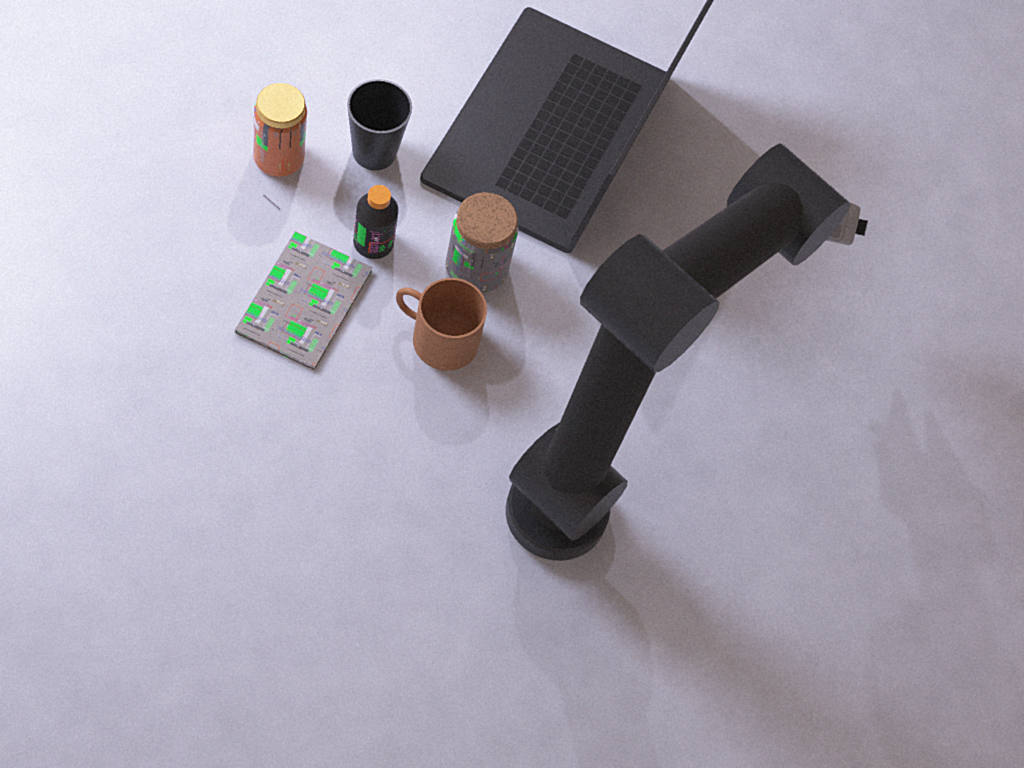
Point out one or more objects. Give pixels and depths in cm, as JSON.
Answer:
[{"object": "cup", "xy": [377, 122], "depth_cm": 276.2}, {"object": "book", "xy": [304, 300], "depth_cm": 264.0}]

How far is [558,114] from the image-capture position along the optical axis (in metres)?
2.826

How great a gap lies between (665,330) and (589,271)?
2.271 feet

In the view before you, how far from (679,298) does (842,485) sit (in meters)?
0.673

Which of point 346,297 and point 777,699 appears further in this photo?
point 346,297

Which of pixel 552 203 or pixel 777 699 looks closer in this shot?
pixel 777 699

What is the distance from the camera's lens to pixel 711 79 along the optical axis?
2.905 meters

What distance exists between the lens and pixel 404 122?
266.5cm

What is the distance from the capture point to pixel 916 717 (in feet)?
8.182

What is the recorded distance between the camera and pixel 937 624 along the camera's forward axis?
2.556 m

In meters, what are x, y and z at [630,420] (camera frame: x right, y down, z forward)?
(0.137, 0.042, 2.276)

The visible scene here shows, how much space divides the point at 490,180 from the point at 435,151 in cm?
8.9

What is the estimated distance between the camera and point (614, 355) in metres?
2.140

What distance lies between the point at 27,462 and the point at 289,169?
549mm

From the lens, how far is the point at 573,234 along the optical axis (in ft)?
8.987

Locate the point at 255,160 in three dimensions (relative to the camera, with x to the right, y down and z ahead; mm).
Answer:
(-356, -310, 2726)

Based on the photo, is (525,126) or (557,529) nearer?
(557,529)

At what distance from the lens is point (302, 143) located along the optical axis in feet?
8.823
